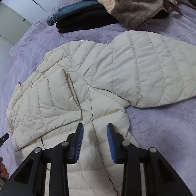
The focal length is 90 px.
> How far would I have to move to get from the jacket at pixel (97, 84) to the spot at (158, 64) in a straight line? A rough figure will do. Reply in plain English.
The distance is about 0.12 metres.
> Depth check: which is nearer the camera, the spot at (134, 54) or the spot at (82, 61)? Reply in plain English.
The spot at (134, 54) is nearer the lens.
> What's the range from the camera to the jacket at pixel (97, 84)? A rough figure will do. Reply in plain English.
Somewhere near 0.16 metres.
> Need the farther of the spot at (71, 57) and the spot at (158, 64) from the camera. Reply in plain English.
the spot at (71, 57)
> Tell me the distance between the spot at (89, 68) and the spot at (134, 54). A rough figure will do. Reply in plain English.
It comes to 0.09 metres.
> Less than 0.08 metres from the camera: is that where the spot at (103, 180) is? Reply YES or NO.
NO
